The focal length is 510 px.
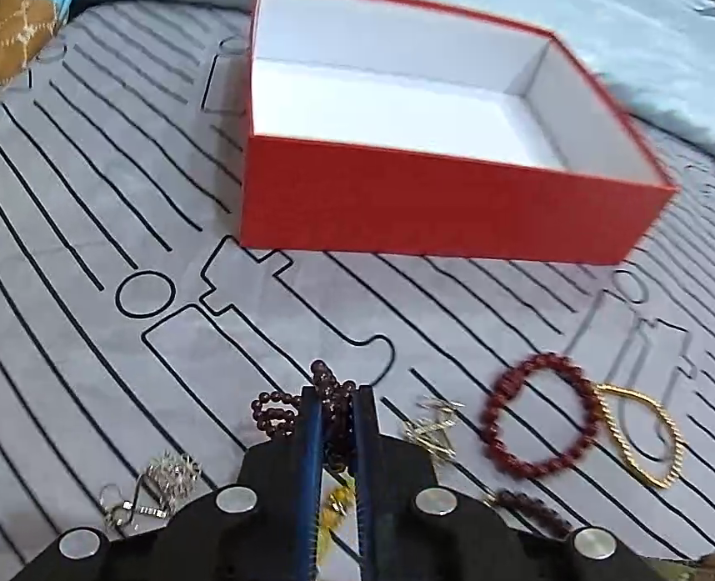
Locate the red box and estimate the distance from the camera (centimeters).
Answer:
(452, 209), 22.8 centimeters

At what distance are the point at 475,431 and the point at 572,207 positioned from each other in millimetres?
120

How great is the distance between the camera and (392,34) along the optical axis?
330 mm

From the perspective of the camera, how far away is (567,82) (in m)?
0.34

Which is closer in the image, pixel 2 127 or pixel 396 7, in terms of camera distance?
pixel 2 127

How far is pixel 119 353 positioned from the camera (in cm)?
19.0

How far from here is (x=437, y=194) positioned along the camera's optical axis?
0.22m

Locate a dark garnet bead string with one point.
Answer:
(277, 413)

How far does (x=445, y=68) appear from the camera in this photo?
0.36 metres

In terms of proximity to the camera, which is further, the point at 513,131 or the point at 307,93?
the point at 513,131

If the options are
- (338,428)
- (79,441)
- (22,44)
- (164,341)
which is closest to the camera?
(338,428)

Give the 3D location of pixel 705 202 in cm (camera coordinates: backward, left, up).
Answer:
(-37.1, -30.7, 7.3)

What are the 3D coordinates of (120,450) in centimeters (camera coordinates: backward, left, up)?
(-16.9, 8.7, -6.0)

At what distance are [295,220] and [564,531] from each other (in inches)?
7.05

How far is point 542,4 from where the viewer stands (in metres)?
0.48

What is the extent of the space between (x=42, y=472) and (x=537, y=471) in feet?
0.64

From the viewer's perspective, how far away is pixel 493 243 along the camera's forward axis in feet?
0.83

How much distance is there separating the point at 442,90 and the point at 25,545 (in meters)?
0.38

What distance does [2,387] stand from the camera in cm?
16.6
